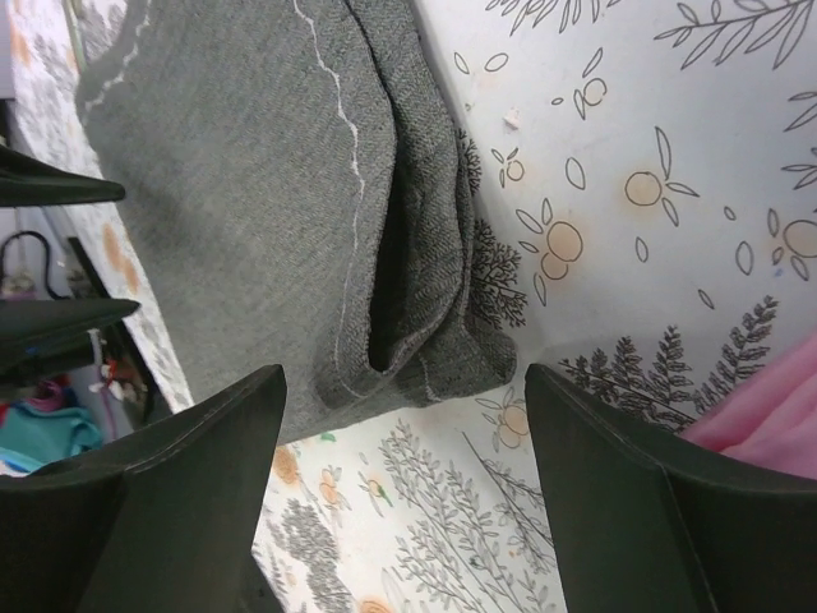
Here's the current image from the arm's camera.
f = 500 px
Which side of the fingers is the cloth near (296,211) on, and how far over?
Left: 4.6 cm.

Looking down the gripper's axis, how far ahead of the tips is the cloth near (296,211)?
Around 8.7 cm.

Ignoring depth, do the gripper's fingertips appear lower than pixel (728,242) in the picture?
Yes.

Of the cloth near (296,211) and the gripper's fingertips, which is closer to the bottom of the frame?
The gripper's fingertips.

